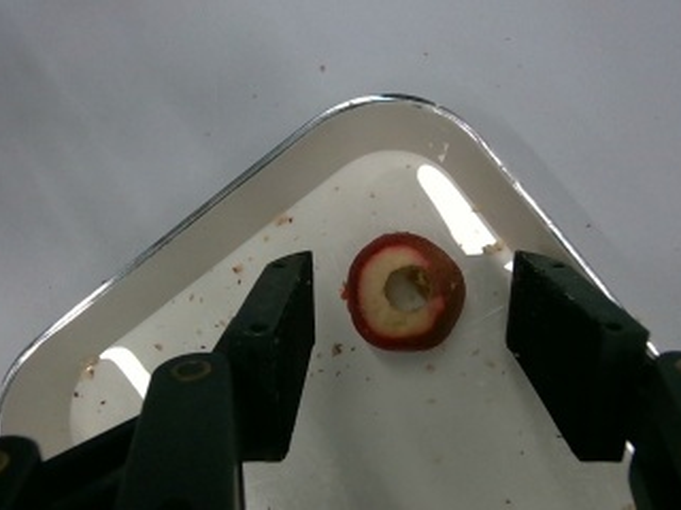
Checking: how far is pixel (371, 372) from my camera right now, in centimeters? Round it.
Approximately 12cm.
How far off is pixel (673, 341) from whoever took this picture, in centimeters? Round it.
Approximately 11cm.
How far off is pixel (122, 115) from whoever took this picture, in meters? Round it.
Approximately 0.15m.
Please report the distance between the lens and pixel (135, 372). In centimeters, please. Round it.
Approximately 14cm.
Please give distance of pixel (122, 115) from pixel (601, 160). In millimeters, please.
Approximately 143mm.
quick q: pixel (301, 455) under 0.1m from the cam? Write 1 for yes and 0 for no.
0
